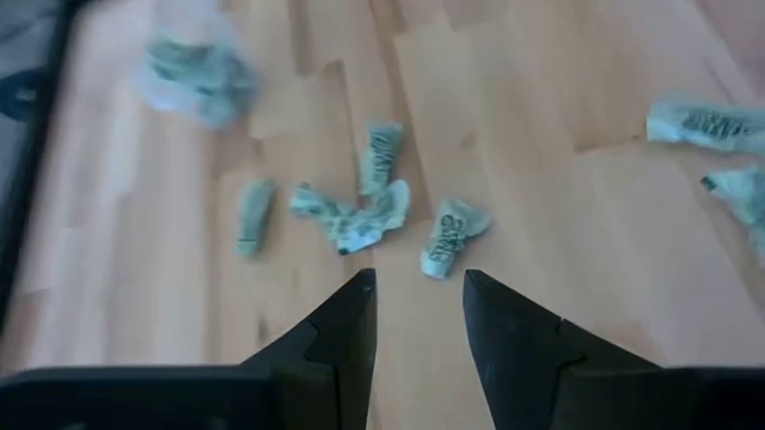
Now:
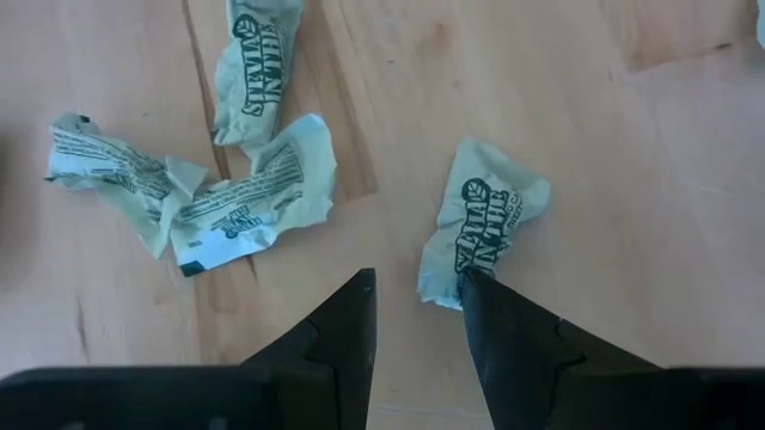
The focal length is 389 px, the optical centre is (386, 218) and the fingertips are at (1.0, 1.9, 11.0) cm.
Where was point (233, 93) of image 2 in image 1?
[368, 172]
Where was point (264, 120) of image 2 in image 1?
[380, 183]
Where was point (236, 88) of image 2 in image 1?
[369, 169]
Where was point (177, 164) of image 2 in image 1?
[341, 203]
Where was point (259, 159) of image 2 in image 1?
[377, 200]
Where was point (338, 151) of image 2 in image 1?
[413, 195]
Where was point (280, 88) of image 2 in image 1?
[389, 169]
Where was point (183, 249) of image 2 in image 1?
[340, 240]
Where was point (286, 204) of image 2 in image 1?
[386, 220]
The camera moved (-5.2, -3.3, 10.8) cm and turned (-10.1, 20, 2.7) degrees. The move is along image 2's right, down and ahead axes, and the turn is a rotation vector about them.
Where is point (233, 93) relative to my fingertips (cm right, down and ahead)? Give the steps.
In image 1: (368, 172)
Lens distortion: small, but there's too little parallax to triangulate reliably
Depth by eye ≈ 11.7 cm
Right of the camera = (x − centre x) × depth ÷ focal length = (233 − 386) × 11.7 ÷ 389 = -4.6 cm
Down from the camera = (y − centre y) × depth ÷ focal length = (93 − 218) × 11.7 ÷ 389 = -3.8 cm
From the fingertips = (right, down, depth) − fingertips = (-4.6, -3.8, 11.7) − (1.0, 1.9, 11.0) = (-5.6, -5.7, 0.7) cm
Would the fingertips close on that exact spot? no
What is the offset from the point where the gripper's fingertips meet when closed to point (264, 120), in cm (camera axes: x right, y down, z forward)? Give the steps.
In image 1: (380, 183)
Lens distortion: small
With the camera's turn undone = (380, 183) rotated by (10.1, -20, -2.7) degrees = (231, 110)
Disparity in x = 231 − 264 = -33 px
Pixels from centre = 231 − 386 = -155 px
Depth = (focal length × move right − pixels from centre × move ahead) ÷ disparity = (389 × (-5.2) − (-155) × 10.8) ÷ (-33) = (-2022.8 − (-1674)) ÷ (-33) = -348.8 ÷ (-33) = 10.6 cm
Right of the camera = (x − centre x) × depth ÷ focal length = (264 − 386) × 10.6 ÷ 389 = -3.3 cm
Down from the camera = (y − centre y) × depth ÷ focal length = (120 − 218) × 10.6 ÷ 389 = -2.7 cm
From the fingertips = (right, down, depth) − fingertips = (-3.3, -2.7, 10.6) − (1.0, 1.9, 11.0) = (-4.3, -4.6, -0.4) cm
Would the fingertips close on that exact spot? no
